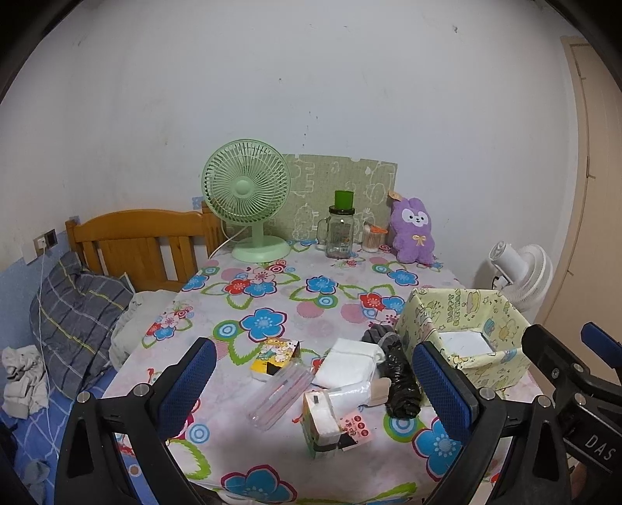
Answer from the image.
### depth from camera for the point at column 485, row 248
0.80 m

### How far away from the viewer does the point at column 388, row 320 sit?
0.43 m

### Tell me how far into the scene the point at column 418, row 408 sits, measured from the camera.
0.24 m

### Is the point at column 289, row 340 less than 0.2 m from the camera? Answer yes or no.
no

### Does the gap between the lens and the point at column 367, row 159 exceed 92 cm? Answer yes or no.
no

